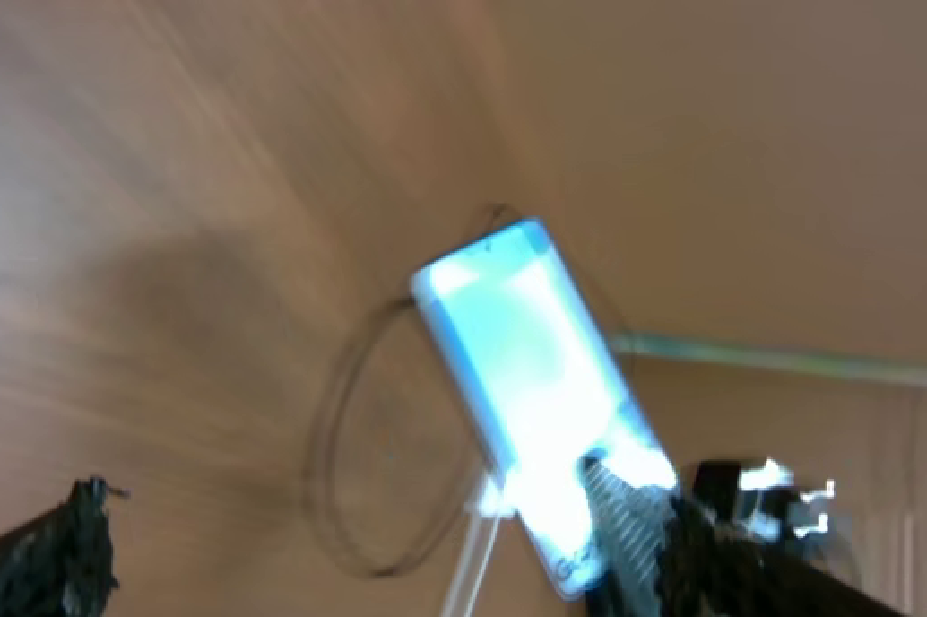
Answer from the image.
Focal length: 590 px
[request] Would the tool's pointing direction hit within 5.1cm of the phone at pixel [513, 329]?
[reply] No.
[request] how far forward along the gripper's axis is the phone at pixel [513, 329] relative to the finger tips
[reply] Still 16.0cm.
